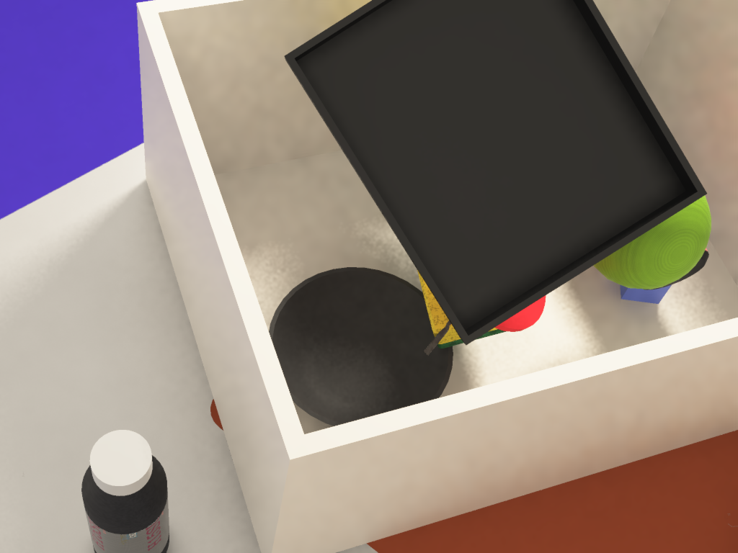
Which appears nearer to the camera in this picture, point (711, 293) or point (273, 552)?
point (273, 552)

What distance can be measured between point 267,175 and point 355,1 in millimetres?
160

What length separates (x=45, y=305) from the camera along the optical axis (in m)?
0.720

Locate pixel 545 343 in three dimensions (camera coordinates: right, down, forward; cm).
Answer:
(12.1, 4.6, 75.4)

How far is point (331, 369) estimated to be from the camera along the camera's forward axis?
2.348ft

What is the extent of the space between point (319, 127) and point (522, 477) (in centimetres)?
29.2

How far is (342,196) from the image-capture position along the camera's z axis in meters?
0.797

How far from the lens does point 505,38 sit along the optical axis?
604 millimetres

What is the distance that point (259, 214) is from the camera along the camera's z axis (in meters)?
0.779

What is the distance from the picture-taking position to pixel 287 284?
751 mm

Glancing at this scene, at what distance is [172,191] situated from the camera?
67.3cm

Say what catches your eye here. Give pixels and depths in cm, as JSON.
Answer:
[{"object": "bottle", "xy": [126, 496], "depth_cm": 54.9}]

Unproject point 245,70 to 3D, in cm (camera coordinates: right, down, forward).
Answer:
(-8.0, -13.3, 71.0)

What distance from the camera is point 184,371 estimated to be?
27.88 inches

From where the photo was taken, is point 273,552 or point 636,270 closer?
point 273,552

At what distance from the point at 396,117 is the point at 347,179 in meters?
0.204

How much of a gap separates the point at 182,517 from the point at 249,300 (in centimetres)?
18.0

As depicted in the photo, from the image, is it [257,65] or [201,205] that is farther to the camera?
[257,65]
